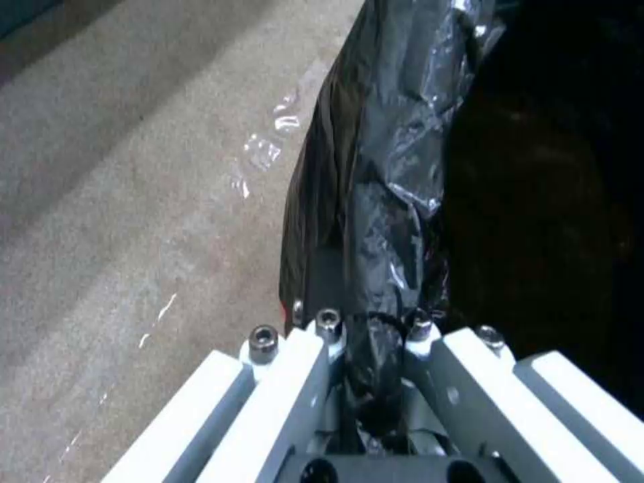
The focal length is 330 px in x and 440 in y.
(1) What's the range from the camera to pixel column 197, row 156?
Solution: roughly 51.0 centimetres
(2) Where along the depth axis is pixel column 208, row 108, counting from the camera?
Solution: roughly 53.7 centimetres
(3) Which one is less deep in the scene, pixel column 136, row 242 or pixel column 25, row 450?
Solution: pixel column 25, row 450
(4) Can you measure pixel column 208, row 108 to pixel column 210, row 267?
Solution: roughly 20.3 centimetres
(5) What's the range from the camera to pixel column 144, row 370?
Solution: roughly 41.4 centimetres
